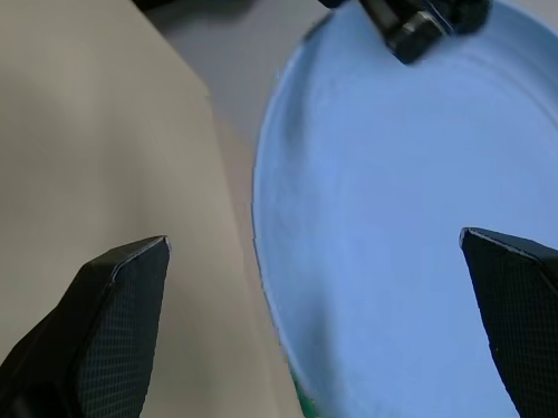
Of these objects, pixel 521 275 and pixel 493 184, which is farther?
pixel 493 184

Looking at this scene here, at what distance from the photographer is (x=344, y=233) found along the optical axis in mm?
150

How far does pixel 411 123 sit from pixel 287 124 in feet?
0.19

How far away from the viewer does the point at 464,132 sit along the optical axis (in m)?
0.18

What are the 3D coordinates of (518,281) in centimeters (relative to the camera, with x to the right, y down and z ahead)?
(4.4, 1.3, 8.1)

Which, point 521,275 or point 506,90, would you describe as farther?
point 506,90

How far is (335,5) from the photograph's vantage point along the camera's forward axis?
161 mm

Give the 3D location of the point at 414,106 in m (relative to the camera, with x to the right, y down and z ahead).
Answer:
(0.054, -0.041, 0.175)

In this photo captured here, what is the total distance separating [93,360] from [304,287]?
8.2 centimetres

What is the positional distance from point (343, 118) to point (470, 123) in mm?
60

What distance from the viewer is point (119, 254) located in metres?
0.08

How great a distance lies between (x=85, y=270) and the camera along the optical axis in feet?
0.24

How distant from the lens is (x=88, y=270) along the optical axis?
73 millimetres

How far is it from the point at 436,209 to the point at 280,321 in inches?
3.10

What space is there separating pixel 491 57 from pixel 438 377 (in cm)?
13.2

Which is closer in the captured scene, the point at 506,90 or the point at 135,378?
the point at 135,378

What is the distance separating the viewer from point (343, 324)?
13.9 centimetres

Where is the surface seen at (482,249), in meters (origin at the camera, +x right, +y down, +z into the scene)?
(0.044, 0.009, 0.096)

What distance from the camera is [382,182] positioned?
0.530 feet

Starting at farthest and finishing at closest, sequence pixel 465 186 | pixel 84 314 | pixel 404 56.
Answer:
pixel 465 186
pixel 404 56
pixel 84 314

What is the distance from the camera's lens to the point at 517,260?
8.2cm

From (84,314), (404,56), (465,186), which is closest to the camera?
(84,314)
